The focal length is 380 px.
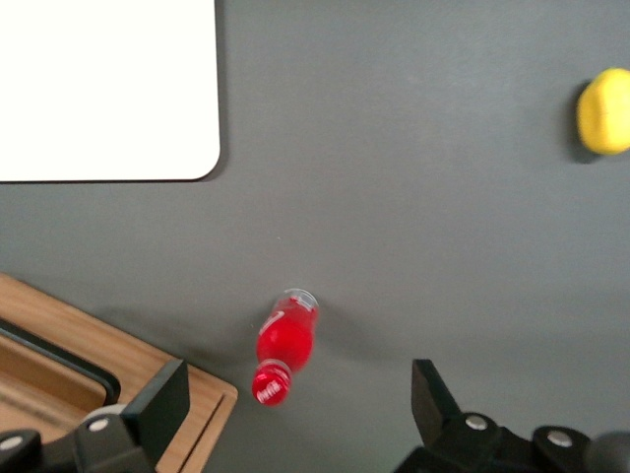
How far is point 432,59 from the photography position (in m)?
0.417

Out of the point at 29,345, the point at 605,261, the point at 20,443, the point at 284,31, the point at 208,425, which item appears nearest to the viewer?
the point at 20,443

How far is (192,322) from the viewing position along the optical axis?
1.498 ft

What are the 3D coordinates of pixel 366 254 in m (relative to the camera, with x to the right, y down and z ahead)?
(0.055, 0.021, 0.445)

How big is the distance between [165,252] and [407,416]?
0.356 meters

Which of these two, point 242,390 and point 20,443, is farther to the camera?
point 242,390

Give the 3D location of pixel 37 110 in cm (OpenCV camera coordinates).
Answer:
(-31.8, -14.3, 42.5)

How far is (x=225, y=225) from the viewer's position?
0.442m

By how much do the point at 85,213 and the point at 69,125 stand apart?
0.100 meters

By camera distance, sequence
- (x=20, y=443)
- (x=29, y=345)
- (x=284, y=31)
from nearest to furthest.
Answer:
(x=20, y=443) → (x=29, y=345) → (x=284, y=31)

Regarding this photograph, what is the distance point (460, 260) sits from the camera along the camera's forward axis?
1.458 feet

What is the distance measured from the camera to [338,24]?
41.3 centimetres

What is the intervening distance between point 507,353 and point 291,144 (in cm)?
35.9

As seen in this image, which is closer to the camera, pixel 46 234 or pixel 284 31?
pixel 284 31

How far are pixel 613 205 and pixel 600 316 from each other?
134 mm

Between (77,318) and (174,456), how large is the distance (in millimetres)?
206

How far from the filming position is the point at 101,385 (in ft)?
1.076

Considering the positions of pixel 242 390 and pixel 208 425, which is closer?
pixel 208 425

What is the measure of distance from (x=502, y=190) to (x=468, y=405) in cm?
26.6

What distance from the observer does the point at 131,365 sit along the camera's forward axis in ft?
1.328

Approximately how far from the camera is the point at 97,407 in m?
0.323

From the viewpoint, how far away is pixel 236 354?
461 mm

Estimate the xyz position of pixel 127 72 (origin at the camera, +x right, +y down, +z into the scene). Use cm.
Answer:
(-21.4, -18.4, 41.9)
